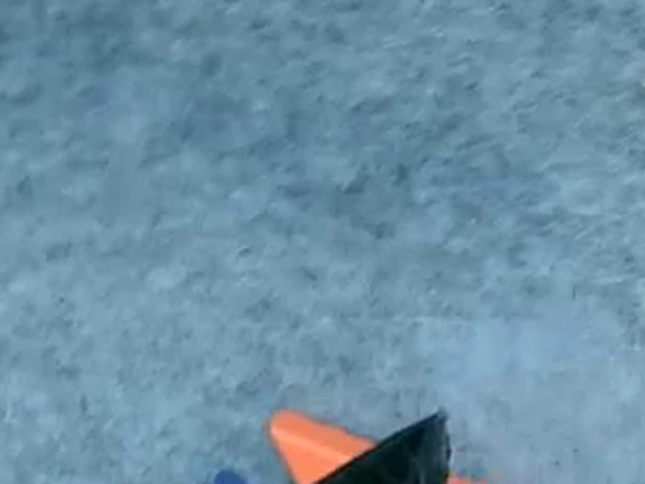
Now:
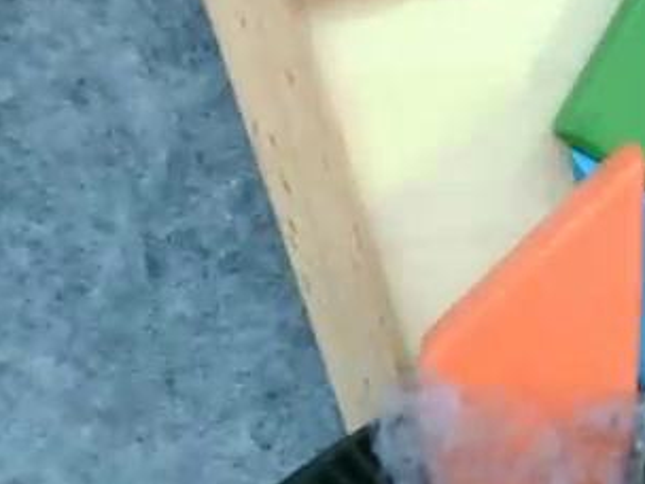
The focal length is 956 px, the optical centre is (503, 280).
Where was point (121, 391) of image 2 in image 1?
out of view
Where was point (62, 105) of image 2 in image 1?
out of view
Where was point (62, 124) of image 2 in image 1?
out of view
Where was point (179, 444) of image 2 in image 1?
out of view
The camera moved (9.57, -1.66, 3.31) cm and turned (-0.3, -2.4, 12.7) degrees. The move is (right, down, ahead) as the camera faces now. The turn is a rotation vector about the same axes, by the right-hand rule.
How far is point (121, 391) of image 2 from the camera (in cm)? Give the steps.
In image 1: out of view, so can't triangulate
Depth by eye: about 14.0 cm
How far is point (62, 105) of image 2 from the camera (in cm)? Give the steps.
In image 1: out of view, so can't triangulate
Depth by eye: about 12.8 cm
